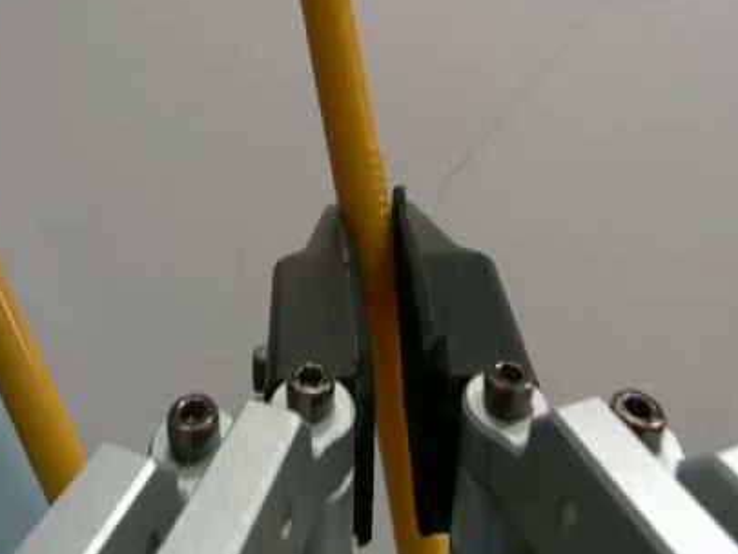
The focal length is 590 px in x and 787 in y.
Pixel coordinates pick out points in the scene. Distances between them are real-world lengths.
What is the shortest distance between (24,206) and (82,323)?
0.448 feet

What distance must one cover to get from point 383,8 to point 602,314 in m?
0.387

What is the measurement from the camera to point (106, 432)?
23.72 inches

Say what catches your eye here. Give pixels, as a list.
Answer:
- yellow rod (341, 84)

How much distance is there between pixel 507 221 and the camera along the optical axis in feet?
2.304

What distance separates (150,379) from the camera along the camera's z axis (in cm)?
62.0

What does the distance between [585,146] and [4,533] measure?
701 mm

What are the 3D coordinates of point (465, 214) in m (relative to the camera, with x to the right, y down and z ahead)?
(0.111, -0.055, 0.701)

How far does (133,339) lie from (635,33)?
2.211 feet

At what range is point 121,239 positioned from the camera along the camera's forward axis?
0.656 meters

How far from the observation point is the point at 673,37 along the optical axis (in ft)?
2.543

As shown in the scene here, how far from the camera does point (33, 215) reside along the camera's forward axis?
2.148ft

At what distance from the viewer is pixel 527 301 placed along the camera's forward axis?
679 millimetres

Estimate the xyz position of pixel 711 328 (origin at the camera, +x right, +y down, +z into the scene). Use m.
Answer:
(0.377, 0.042, 0.687)

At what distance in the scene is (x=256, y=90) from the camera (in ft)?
2.352
